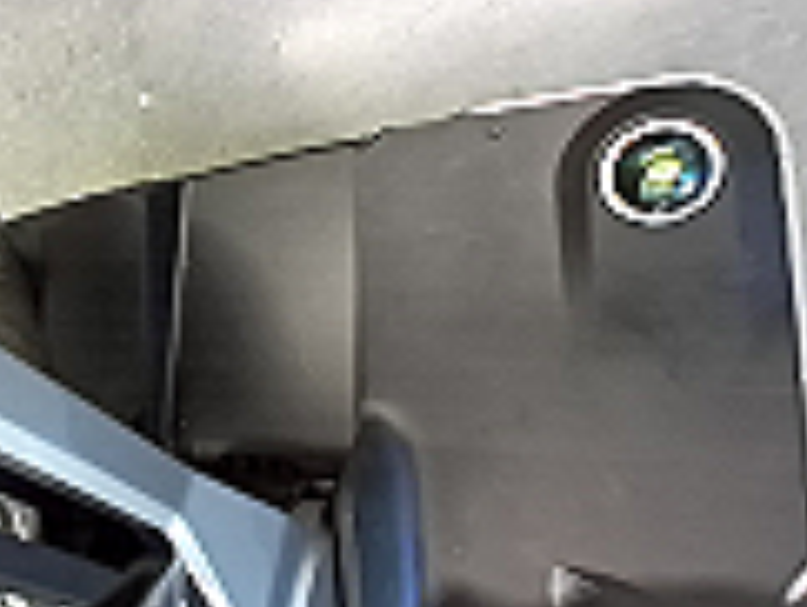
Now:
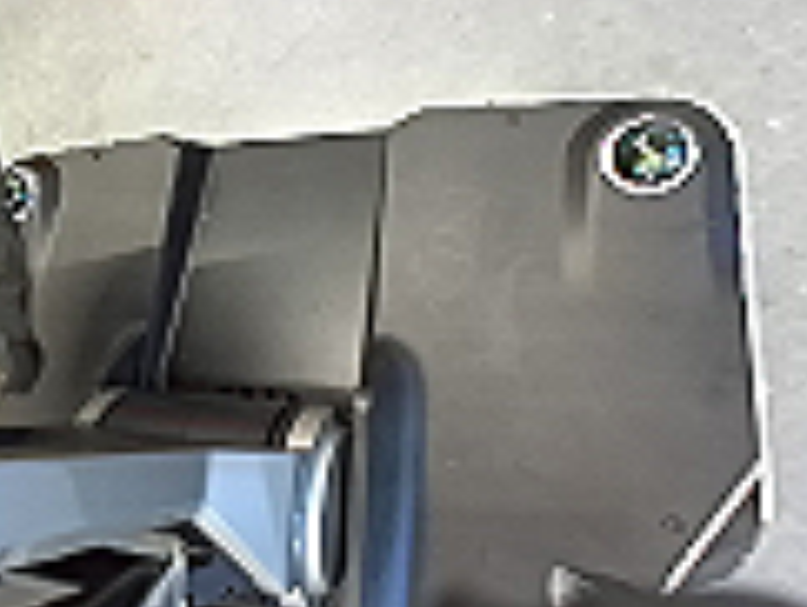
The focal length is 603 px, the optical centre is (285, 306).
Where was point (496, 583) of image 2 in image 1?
out of view
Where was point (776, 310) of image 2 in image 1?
out of view
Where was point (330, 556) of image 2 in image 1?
out of view
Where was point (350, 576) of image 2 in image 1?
out of view
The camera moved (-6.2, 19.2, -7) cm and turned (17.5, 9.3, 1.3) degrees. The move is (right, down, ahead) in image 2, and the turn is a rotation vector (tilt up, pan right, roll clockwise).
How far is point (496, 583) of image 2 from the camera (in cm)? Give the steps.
In image 1: out of view, so can't triangulate
Depth by eye: about 35.7 cm
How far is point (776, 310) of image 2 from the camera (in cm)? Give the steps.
In image 1: out of view, so can't triangulate
Depth by eye: about 58.5 cm
